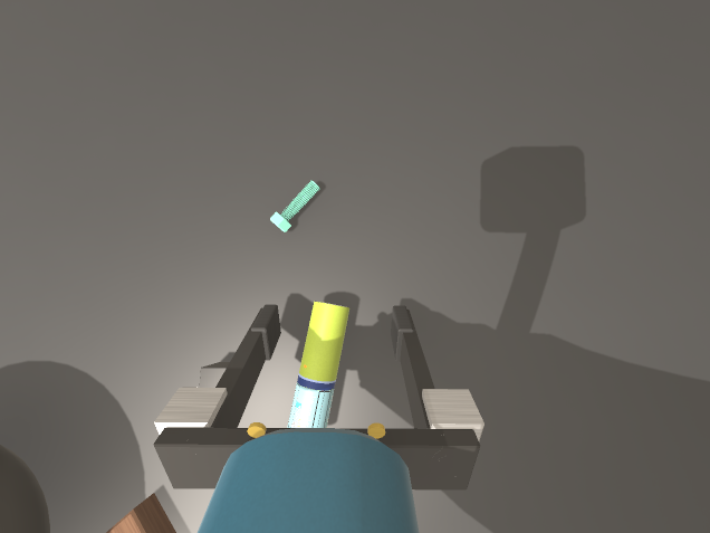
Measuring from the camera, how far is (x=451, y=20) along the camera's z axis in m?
0.195

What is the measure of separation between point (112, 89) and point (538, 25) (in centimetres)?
32.1

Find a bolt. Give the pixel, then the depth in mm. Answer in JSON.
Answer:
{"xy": [295, 207], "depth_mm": 172}

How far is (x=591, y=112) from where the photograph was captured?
17.3 cm

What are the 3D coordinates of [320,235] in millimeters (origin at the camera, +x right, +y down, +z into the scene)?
(-22, -21, 176)

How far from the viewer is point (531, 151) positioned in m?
0.172

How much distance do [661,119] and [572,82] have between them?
0.187 feet

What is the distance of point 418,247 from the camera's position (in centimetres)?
16.9

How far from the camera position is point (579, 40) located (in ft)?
0.598

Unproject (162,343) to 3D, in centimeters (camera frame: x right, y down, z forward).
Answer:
(-12.3, 4.9, 17.4)

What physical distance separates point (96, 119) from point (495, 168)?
0.296 metres

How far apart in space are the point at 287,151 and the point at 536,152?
16.4 centimetres

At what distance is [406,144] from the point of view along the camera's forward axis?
7.14 inches

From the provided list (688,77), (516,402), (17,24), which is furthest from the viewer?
(17,24)

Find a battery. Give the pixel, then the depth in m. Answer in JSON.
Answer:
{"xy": [318, 367], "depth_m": 0.142}

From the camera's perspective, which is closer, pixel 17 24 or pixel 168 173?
pixel 168 173

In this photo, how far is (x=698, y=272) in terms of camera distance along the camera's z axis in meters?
0.151

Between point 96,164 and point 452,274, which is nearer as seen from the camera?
point 452,274

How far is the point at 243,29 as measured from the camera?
8.32 inches
